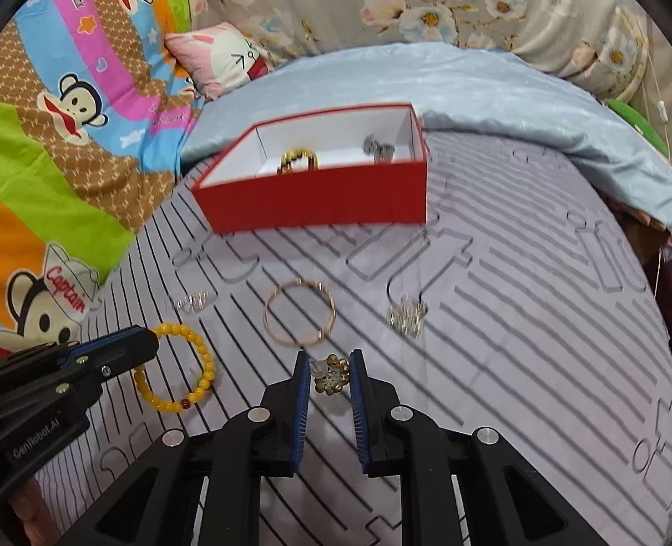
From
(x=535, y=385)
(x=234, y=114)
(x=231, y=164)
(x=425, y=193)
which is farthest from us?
(x=234, y=114)

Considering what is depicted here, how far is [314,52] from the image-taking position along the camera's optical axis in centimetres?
90.4

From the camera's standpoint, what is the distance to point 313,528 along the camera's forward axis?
11.2 centimetres

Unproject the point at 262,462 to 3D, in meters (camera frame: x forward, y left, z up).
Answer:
(0.061, 0.020, -0.050)

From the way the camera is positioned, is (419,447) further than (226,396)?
No

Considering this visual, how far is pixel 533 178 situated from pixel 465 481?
1.138 ft

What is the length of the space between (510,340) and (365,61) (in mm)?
979

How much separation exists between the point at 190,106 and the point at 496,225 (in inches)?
29.71

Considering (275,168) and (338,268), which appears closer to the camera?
(338,268)

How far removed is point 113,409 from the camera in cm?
17.9

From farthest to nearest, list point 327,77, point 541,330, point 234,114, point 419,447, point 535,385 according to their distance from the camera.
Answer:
1. point 327,77
2. point 234,114
3. point 541,330
4. point 535,385
5. point 419,447

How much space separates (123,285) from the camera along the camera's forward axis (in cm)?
28.2

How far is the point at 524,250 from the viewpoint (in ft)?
0.684

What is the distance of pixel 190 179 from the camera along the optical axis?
43.6cm

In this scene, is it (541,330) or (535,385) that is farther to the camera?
(541,330)

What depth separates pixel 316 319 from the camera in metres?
0.208

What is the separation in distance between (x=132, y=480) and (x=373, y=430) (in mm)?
70

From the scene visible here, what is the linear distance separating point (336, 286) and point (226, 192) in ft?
0.460

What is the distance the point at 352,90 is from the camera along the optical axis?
49.2 cm

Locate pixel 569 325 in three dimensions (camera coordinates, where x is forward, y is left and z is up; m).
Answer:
(0.156, -0.178, -0.035)

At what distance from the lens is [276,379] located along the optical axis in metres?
0.183

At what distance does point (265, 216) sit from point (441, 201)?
0.580 ft

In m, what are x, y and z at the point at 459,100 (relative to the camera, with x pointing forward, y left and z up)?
(0.389, -0.213, 0.302)
